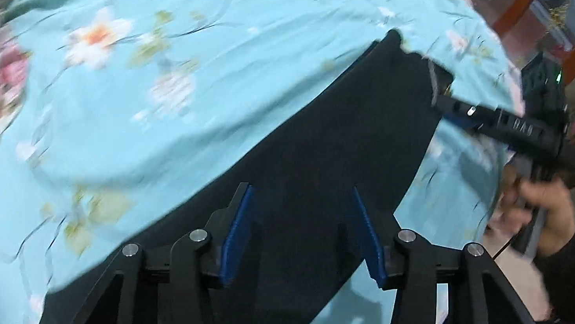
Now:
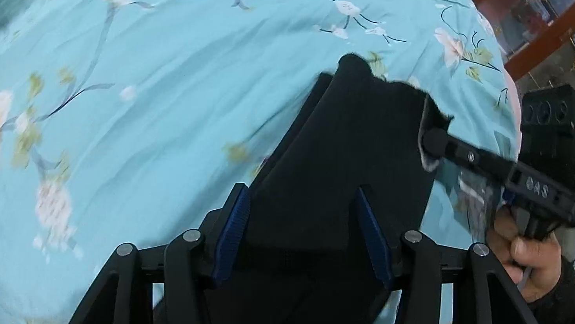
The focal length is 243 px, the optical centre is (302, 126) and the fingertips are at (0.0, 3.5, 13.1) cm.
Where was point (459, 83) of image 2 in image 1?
[465, 67]
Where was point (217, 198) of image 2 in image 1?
[307, 90]
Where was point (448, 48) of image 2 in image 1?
[454, 40]
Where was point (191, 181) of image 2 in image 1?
[296, 76]
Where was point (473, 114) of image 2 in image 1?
[475, 86]
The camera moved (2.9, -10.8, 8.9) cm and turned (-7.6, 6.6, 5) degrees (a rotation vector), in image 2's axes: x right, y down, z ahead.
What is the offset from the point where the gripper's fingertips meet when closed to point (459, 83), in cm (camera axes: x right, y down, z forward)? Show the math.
Same point in image 1: (465, 67)
Lens distortion: too large to triangulate
Depth by eye ≈ 23.4 cm
Right of the camera ≈ 18.2 cm
Down from the camera ≈ -4.9 cm
Offset = (right, down, depth) - fingertips = (18.2, -4.9, 23.4) - (0.0, 3.5, 13.1) = (18.2, -8.4, 10.3) cm
Would closing now pinch that exact spot? no
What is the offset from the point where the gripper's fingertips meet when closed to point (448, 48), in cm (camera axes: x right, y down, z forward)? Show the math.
Same point in image 1: (454, 40)
Lens distortion: too large to triangulate
Depth by eye ≈ 21.9 cm
Right of the camera ≈ 15.9 cm
Down from the camera ≈ -8.5 cm
Offset = (right, down, depth) - fingertips = (15.9, -8.5, 21.9) - (0.0, 3.5, 13.1) = (15.9, -12.0, 8.8) cm
Would closing now pinch that exact spot? no
